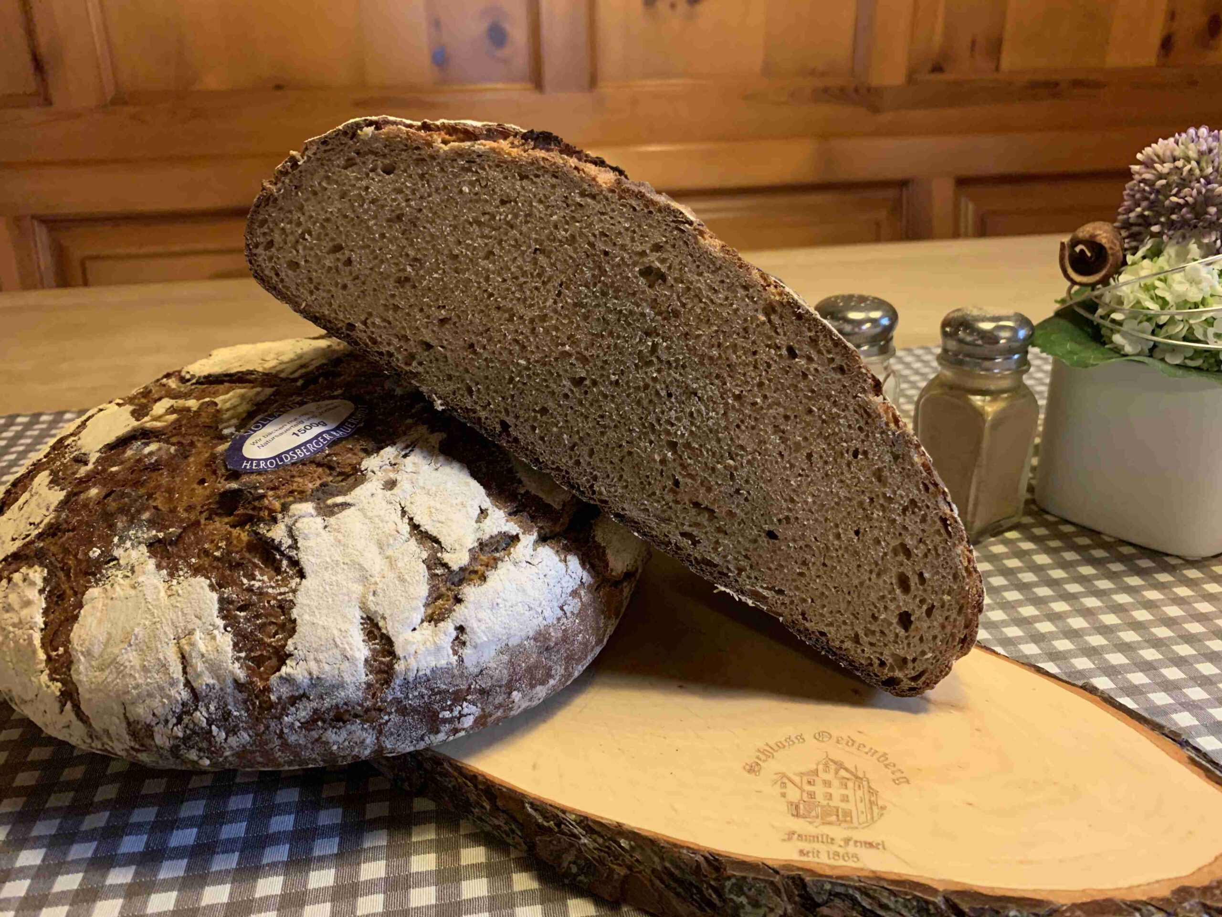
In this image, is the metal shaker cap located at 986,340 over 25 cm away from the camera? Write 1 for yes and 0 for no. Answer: 1
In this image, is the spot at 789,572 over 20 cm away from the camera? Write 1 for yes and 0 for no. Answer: 1
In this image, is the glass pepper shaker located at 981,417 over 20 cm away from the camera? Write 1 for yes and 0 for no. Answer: 1
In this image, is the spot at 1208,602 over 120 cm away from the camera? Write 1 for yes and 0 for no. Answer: 0
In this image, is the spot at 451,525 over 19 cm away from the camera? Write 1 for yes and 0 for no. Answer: 1
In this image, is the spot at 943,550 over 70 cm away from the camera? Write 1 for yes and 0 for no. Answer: 0
